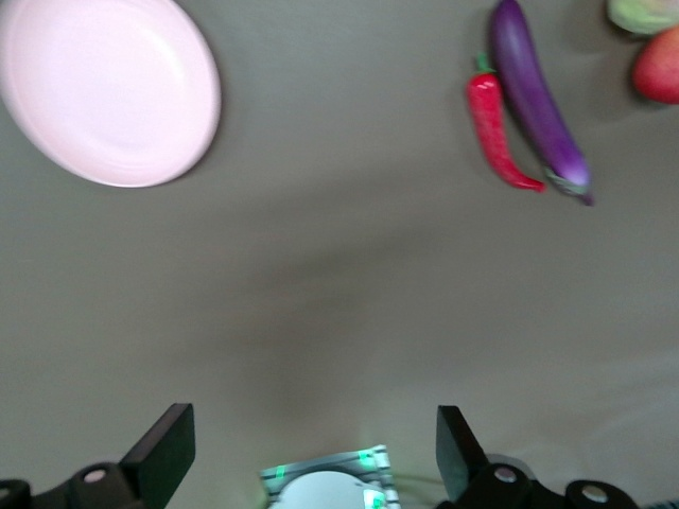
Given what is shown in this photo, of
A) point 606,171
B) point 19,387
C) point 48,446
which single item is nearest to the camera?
point 606,171

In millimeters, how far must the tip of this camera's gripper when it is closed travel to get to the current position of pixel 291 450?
507

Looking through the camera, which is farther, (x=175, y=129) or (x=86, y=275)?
(x=86, y=275)

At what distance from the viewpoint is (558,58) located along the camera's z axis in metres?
0.440

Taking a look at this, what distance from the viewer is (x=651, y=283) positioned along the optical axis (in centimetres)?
55.0

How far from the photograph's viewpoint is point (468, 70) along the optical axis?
0.438 metres

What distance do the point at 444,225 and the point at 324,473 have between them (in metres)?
0.422

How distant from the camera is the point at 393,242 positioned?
0.503m

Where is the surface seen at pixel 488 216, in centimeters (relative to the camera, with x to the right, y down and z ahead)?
(17.8, -5.2, 50.0)

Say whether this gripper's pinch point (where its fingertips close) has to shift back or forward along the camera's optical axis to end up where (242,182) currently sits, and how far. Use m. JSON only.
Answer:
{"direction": "forward", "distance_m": 0.300}

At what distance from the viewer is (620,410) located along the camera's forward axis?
2.074ft

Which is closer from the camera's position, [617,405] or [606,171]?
[606,171]

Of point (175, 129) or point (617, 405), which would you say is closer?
point (175, 129)

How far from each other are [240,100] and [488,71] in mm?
262

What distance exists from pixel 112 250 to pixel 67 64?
0.199 meters

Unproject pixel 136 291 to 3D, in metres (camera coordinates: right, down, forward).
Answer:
(-0.254, 0.039, 0.504)

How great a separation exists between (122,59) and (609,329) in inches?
26.87

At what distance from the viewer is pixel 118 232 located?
0.474m

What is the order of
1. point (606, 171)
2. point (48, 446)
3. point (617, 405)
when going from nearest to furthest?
point (606, 171) → point (48, 446) → point (617, 405)

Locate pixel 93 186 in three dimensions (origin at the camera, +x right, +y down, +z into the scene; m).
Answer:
(-0.276, -0.081, 0.452)

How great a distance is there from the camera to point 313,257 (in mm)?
503

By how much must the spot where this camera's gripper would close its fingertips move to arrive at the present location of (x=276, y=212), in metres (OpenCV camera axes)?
(-0.067, -0.116, 0.315)

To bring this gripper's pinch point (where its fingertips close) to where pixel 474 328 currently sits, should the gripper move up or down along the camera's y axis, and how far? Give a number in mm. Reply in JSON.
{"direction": "down", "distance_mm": 32}

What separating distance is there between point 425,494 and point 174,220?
1.892 feet

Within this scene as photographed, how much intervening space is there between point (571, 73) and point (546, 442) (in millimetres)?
537

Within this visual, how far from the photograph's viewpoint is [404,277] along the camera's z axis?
1.712 feet

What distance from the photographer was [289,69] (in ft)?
1.391
